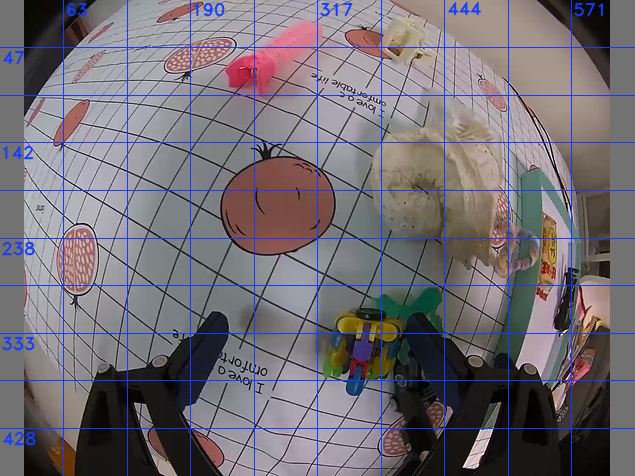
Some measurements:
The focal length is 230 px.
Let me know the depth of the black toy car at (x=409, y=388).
approximately 4.7 in
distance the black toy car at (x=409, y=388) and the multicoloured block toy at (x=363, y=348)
approximately 2.4 in
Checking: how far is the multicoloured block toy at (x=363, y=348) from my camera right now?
approximately 3.9 in
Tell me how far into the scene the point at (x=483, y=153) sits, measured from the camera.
approximately 4.2 in
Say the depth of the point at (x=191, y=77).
approximately 5.0 in
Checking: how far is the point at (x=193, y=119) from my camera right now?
approximately 5.0 in
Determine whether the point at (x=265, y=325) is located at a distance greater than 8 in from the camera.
no
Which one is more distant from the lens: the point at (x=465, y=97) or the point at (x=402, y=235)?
the point at (x=465, y=97)
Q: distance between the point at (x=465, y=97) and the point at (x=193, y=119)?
approximately 11.1 in
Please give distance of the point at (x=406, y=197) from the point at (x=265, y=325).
approximately 4.4 in
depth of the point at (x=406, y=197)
approximately 4.8 in
